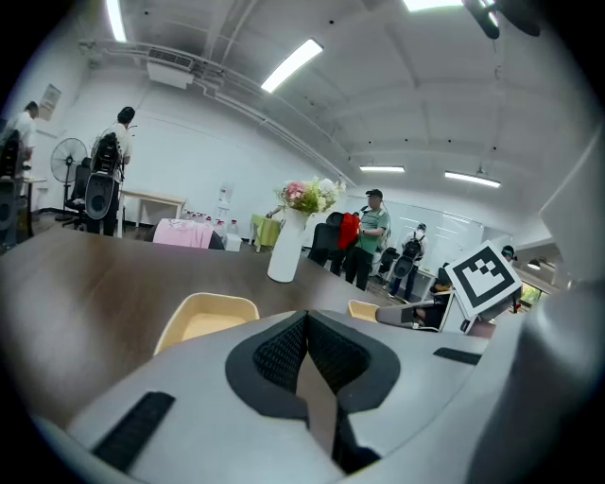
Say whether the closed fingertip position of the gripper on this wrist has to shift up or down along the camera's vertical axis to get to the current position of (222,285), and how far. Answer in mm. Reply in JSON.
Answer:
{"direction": "down", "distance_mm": 59}

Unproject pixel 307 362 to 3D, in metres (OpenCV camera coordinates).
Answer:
(0.007, 0.202, 0.193)

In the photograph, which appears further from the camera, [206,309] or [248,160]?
[248,160]

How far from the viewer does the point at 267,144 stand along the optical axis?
2932 mm

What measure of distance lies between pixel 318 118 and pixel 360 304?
4.304 m

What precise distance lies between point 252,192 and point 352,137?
318.4 cm

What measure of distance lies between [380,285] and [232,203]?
3.860 metres

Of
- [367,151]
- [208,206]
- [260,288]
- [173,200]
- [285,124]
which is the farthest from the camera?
[367,151]

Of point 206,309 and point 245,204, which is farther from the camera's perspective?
point 245,204

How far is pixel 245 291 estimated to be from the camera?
332 mm

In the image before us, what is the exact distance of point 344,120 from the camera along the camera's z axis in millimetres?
2868

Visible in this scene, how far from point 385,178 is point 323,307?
5.198 meters

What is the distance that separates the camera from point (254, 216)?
3003 mm

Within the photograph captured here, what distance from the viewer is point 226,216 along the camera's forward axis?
2741 millimetres

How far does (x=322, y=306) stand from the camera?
369 mm

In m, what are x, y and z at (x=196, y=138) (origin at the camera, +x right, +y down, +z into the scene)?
(-2.061, -1.959, 2.011)

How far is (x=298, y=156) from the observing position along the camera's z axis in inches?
139.60

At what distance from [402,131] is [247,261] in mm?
4120

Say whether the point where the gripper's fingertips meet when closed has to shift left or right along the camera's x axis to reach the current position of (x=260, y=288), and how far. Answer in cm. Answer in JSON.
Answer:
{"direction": "left", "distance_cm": 12.4}

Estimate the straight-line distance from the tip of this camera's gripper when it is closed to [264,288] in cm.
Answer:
29.8

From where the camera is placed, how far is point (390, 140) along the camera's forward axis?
294.1 centimetres

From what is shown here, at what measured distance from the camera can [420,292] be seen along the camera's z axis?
2.887m

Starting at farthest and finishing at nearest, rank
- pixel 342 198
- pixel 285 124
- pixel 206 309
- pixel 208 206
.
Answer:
pixel 342 198
pixel 285 124
pixel 208 206
pixel 206 309

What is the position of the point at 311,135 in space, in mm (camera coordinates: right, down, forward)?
(218, -2848, 3379)

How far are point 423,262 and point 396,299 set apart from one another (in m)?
1.658

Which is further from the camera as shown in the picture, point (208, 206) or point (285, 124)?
point (285, 124)

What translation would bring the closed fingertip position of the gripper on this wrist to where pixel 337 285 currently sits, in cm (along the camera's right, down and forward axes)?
(13.0, 13.0, 43.9)
